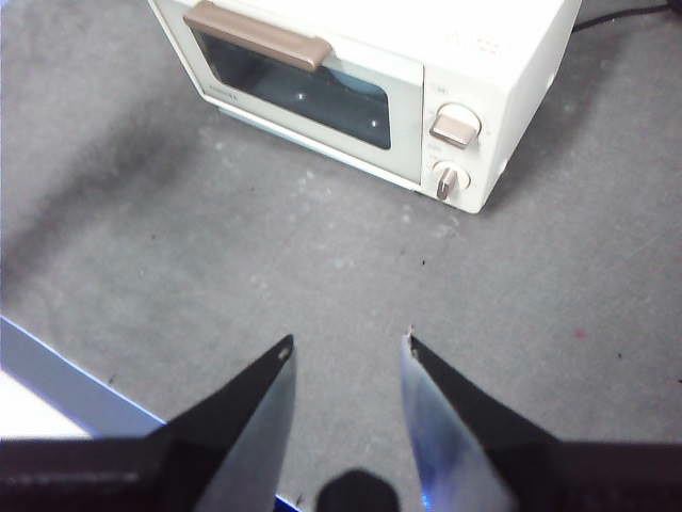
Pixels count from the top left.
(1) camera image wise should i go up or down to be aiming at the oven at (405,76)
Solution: up
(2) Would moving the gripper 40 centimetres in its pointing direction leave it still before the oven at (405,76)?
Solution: no
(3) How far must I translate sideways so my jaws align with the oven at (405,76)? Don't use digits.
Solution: four centimetres right
